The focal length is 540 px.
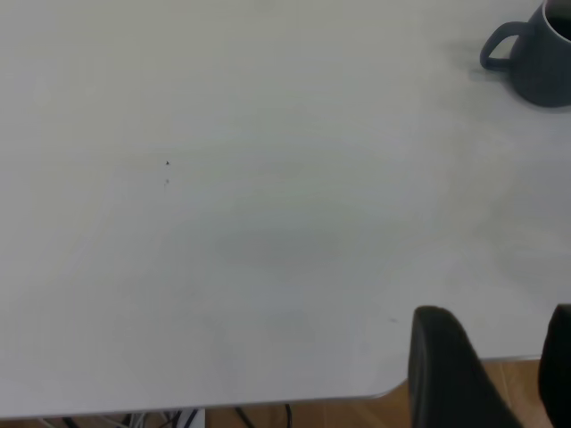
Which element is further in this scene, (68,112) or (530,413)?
(530,413)

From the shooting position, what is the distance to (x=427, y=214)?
20.55 inches

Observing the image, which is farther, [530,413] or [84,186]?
[530,413]

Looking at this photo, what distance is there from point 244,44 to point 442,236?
1.003ft

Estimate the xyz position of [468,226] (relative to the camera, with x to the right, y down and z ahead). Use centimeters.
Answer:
(16.7, 0.5, 51.7)

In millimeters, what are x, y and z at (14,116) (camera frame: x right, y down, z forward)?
(-287, -108, 572)

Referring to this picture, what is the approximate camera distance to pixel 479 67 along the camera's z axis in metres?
0.600

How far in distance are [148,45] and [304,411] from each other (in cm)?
91.4

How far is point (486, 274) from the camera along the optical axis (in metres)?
0.496

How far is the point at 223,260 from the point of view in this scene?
1.646 ft

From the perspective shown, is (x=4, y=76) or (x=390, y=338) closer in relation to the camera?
(x=390, y=338)

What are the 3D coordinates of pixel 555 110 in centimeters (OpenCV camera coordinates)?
(27.4, -11.5, 57.4)

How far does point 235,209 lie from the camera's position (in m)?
0.525

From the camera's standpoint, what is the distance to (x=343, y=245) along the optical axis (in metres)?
0.508

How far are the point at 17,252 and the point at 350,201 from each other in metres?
0.312

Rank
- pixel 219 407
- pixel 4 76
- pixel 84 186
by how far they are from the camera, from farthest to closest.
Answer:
pixel 4 76, pixel 84 186, pixel 219 407

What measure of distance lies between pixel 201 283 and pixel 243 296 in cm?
4.0

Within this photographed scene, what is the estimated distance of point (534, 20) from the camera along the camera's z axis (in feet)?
1.673

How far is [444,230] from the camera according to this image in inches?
20.27

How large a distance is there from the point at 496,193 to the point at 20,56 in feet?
1.720

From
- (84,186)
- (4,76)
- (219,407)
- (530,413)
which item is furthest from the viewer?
(530,413)

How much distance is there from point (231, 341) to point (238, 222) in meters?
0.114

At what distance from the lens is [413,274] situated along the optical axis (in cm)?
49.6
